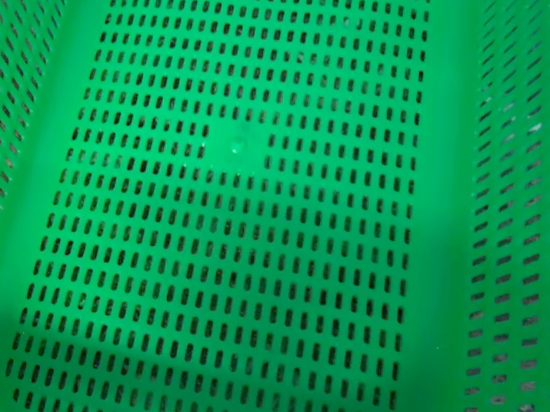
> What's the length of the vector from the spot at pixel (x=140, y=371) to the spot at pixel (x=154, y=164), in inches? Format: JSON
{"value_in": 3.8}
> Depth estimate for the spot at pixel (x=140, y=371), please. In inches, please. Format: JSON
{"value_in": 8.7}
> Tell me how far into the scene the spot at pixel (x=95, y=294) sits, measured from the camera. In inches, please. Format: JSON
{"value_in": 8.9}
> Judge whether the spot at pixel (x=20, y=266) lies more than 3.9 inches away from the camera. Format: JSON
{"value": true}
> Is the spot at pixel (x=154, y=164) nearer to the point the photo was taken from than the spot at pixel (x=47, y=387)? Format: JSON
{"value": false}
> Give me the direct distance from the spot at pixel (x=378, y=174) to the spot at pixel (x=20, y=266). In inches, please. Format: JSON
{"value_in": 6.9}
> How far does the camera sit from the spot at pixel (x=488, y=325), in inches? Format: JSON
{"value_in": 8.8}
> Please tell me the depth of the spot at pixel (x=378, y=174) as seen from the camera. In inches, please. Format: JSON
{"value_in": 10.8}
